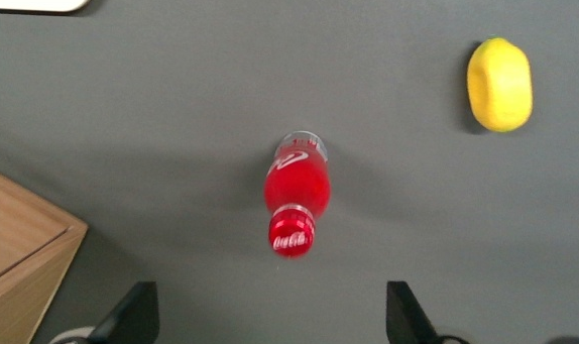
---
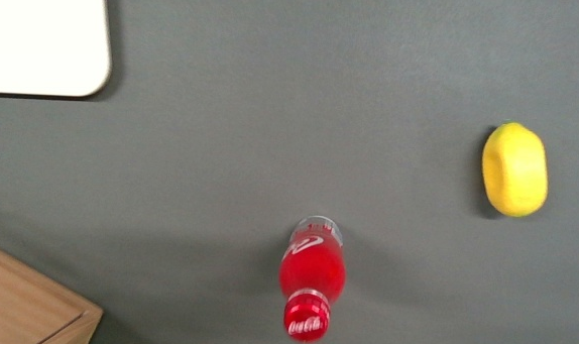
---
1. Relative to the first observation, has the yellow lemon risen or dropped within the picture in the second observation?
Dropped
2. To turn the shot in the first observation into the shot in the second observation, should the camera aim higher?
Yes
